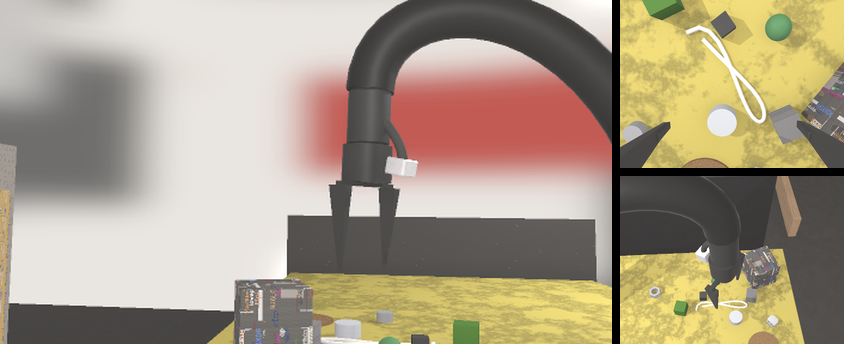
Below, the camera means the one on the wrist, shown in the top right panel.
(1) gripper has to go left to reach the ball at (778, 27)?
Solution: No
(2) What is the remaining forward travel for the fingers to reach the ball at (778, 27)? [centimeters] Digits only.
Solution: 7.2
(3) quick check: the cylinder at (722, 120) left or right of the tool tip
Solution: left
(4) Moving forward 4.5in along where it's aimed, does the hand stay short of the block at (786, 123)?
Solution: No
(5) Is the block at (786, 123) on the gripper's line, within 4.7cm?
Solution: No
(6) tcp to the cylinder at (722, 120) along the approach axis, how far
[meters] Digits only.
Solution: 0.088
